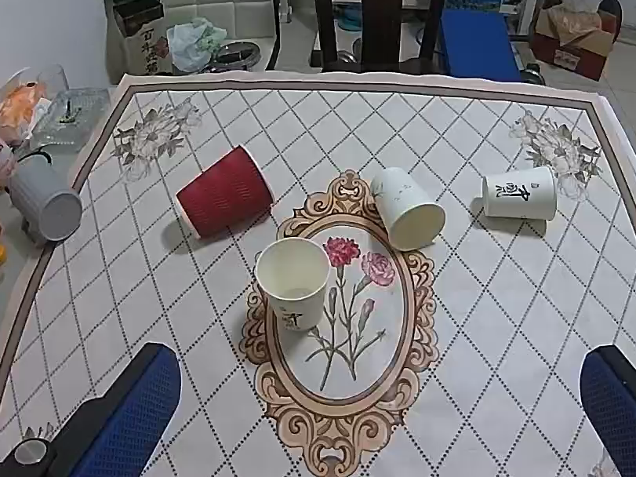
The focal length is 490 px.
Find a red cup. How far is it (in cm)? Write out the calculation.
Pixel: (232, 191)
Edge pixels: (208, 168), (240, 221)
Size in the image = sqrt((240 - 208)^2 + (221 - 168)^2) = 62 px
Physical size: about 7.6 cm
Distance = focal length * physical size / size in the image = 490 * 7.6 / 62 = 60.1 cm
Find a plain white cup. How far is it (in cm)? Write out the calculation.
Pixel: (411, 216)
Edge pixels: (372, 180), (431, 241)
Size in the image = sqrt((431 - 372)^2 + (241 - 180)^2) = 85 px
Physical size: about 10.4 cm
Distance = focal length * physical size / size in the image = 490 * 10.4 / 85 = 60.0 cm
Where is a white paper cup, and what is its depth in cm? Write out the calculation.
Pixel: (524, 191)
Edge pixels: (519, 170), (519, 218)
Size in the image = 218 - 170 = 48 px
Physical size: about 6.1 cm
Distance = focal length * physical size / size in the image = 490 * 6.1 / 48 = 62.3 cm
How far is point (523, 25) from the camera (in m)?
2.211
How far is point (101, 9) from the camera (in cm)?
106.2
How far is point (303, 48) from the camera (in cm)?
217.6
